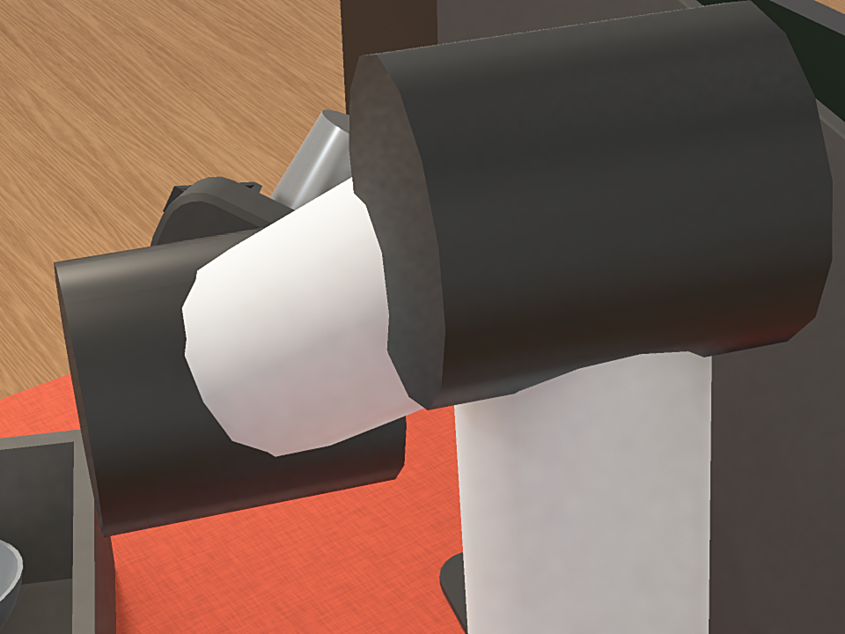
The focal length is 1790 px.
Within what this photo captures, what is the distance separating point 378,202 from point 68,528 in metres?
0.756

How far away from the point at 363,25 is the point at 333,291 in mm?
913

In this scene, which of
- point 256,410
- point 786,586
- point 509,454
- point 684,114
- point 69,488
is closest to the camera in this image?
point 684,114

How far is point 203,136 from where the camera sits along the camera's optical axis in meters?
3.751

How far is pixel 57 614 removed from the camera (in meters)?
1.210

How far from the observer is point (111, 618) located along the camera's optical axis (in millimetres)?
1166

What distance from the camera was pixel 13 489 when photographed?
1.190 metres

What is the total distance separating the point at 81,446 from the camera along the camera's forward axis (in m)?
1.172

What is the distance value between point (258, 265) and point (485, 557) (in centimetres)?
12.1

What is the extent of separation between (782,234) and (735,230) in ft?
0.047

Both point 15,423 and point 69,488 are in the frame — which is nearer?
point 69,488

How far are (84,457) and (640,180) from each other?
2.486ft

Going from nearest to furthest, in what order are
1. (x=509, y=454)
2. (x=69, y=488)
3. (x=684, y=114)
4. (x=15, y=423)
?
(x=684, y=114), (x=509, y=454), (x=69, y=488), (x=15, y=423)

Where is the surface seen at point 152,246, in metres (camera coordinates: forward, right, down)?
(0.660, -0.099, -0.026)

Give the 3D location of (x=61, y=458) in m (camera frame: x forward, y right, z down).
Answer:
(1.183, -0.238, 0.093)

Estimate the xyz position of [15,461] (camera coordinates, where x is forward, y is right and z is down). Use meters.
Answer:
(1.178, -0.268, 0.095)

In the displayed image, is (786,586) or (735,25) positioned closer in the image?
(735,25)

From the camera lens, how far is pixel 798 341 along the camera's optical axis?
2.721 ft

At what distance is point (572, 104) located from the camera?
0.471m

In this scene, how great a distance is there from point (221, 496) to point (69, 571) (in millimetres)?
634

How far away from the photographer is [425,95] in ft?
1.535

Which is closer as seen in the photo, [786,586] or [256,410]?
[256,410]

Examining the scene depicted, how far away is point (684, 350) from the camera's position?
1.660 feet
